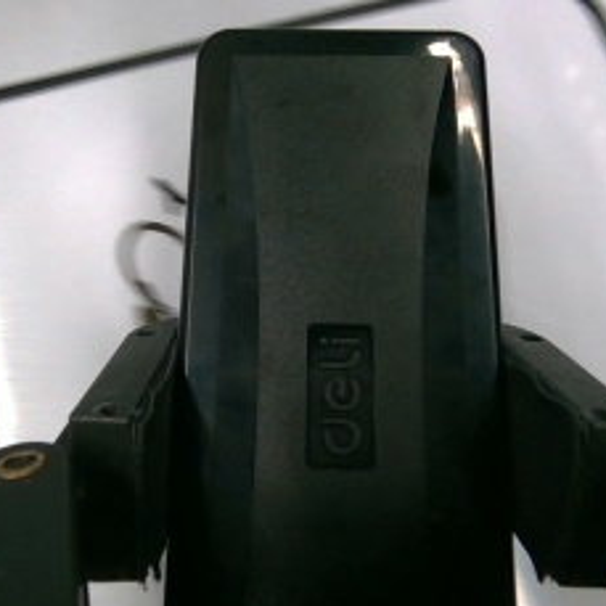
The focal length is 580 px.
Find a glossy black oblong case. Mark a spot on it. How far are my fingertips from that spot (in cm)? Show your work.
Where the fingertips would meet: pixel (317, 350), depth ≈ 11.2 cm
Glossy black oblong case: pixel (340, 527), depth ≈ 7.2 cm
Ahead = object depth − fingertip depth = 7.2 − 11.2 = -4.0 cm
Right of the fingertips ≈ 0.0 cm
Down from the fingertips ≈ 2.0 cm
Straight-line distance = √(ahead² + right² + down²) = √((-4.0)² + 0.0² + 2.0²) = 4.5 cm
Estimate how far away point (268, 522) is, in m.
0.073
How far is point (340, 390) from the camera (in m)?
0.076
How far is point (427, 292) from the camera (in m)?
0.078
